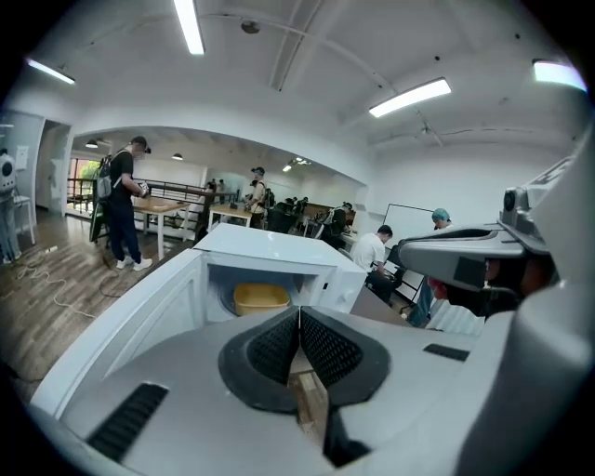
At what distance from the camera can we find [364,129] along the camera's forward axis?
8.817 ft

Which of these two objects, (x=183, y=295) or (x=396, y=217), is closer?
(x=183, y=295)

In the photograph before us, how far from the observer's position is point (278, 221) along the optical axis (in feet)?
7.322

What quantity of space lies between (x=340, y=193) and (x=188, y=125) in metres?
4.524

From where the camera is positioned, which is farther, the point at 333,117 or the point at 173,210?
the point at 333,117

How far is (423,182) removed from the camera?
2.081m

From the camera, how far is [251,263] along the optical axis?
0.299 metres

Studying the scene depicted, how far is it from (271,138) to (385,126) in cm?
244.3

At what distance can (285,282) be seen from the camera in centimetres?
55.7

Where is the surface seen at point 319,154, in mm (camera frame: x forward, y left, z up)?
(2735, -450, 1756)

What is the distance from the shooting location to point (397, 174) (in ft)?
8.633

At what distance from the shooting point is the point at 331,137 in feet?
8.858

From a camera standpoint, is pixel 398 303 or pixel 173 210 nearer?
pixel 173 210

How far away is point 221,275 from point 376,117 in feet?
11.824

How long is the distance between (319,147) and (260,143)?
4.007 ft

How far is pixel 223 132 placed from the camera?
2047mm

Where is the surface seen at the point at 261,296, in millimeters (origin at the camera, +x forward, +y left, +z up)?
(445, 123, -200)

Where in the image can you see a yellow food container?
(261, 298)
